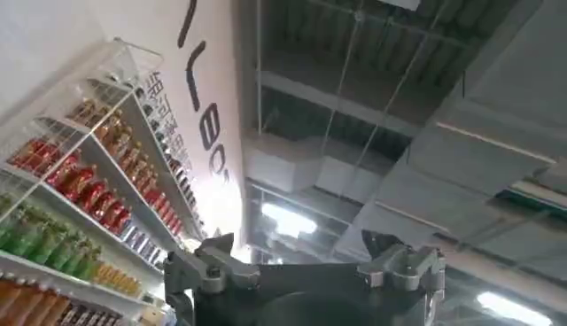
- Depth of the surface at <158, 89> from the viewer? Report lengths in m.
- 2.39 m
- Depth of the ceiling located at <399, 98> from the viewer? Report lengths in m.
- 3.44 m
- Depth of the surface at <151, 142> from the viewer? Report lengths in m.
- 2.06 m
